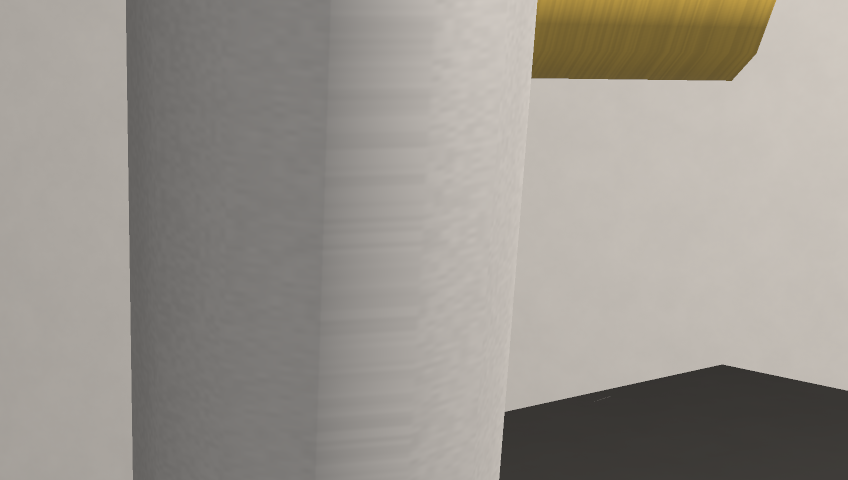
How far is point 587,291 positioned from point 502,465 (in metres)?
1.281

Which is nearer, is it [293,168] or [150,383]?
[293,168]

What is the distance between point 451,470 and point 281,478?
0.089ft

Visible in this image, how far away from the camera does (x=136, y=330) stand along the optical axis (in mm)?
229

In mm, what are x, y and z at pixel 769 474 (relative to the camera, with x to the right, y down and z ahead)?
(241, 164, 1020)

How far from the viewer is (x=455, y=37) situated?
20.0 cm

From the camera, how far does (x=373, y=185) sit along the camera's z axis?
202 mm

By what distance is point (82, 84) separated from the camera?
2.423 meters

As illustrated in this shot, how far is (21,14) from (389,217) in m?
2.352

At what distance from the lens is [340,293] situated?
0.677ft

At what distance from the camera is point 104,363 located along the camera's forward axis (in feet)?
8.131

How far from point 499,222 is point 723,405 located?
3.394 ft

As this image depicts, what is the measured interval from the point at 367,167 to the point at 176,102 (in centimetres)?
2.9

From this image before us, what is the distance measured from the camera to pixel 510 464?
1.034m

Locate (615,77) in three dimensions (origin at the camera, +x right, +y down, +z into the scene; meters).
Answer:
(0.052, -0.044, 0.399)

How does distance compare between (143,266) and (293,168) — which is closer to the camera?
(293,168)

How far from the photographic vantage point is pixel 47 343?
2.495 metres

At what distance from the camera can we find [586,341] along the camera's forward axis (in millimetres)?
2304

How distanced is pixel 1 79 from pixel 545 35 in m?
2.215

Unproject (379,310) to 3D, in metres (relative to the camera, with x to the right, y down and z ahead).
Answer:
(-0.006, 0.010, 0.209)
